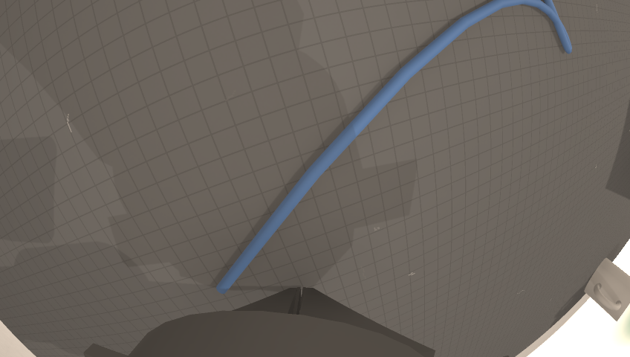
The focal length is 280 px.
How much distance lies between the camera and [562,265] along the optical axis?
0.607 feet

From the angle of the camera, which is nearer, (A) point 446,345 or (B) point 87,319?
(B) point 87,319

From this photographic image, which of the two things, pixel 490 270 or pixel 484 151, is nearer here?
pixel 484 151

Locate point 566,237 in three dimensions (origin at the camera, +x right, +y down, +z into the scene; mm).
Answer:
(215, 50, 165)

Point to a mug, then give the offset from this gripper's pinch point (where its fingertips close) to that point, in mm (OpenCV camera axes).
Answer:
(605,283), offset (437, 108, 116)

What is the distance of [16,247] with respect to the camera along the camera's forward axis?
0.076m

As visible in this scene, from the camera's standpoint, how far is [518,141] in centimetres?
11.0

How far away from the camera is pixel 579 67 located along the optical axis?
0.103 m

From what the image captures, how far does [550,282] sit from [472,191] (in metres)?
0.201

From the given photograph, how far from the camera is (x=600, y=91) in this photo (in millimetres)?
115

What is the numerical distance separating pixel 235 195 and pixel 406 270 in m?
0.086

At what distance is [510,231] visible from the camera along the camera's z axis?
0.440ft

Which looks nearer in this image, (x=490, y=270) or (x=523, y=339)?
(x=490, y=270)

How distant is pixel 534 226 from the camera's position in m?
0.141

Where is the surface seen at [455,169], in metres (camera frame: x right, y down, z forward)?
(0.059, -0.004, 0.107)

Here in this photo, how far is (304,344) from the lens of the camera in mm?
32

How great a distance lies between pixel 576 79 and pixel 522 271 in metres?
0.139

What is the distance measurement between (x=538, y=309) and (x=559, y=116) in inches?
9.02
